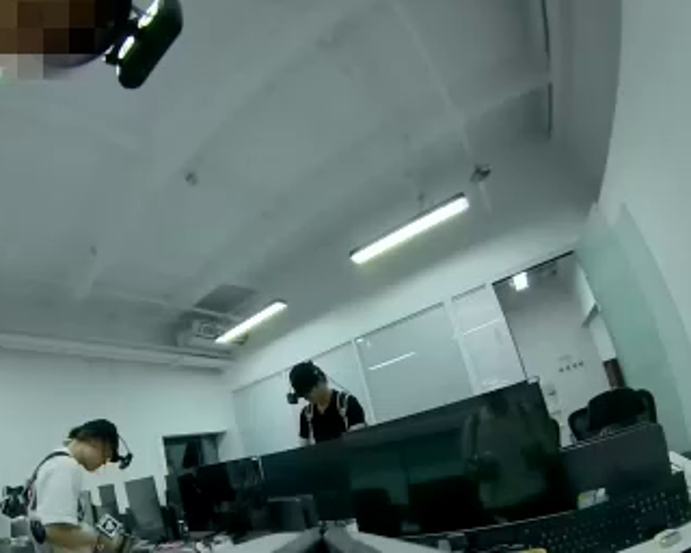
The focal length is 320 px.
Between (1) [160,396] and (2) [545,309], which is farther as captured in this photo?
(1) [160,396]

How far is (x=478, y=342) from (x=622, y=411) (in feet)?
5.56

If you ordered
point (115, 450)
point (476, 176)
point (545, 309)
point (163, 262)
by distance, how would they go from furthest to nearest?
point (163, 262) → point (545, 309) → point (476, 176) → point (115, 450)

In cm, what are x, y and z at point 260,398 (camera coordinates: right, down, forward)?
(-122.8, 170.6, 431.4)

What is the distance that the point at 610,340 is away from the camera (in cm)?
259.0

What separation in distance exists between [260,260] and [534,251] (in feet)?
9.94

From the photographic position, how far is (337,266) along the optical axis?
4217mm

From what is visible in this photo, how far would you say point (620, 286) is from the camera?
2.24 m

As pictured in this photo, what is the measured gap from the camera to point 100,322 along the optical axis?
3.52 meters

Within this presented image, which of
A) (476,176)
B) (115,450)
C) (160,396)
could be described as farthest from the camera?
(160,396)

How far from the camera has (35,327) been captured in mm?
2840

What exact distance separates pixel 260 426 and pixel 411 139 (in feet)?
13.05

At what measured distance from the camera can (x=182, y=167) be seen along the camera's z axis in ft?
8.55

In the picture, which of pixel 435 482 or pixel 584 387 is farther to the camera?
pixel 584 387

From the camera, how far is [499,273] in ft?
10.53

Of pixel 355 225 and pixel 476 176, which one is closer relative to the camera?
pixel 476 176

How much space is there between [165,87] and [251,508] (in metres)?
2.60

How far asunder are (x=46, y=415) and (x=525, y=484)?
4.40m

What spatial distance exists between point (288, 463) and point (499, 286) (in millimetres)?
2751

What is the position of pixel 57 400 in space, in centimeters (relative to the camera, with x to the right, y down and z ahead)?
(-334.3, 122.2, 278.7)

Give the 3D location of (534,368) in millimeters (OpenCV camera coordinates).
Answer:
(1862, 809, 2866)

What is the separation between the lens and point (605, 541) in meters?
0.47

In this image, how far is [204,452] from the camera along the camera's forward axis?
13.529 feet
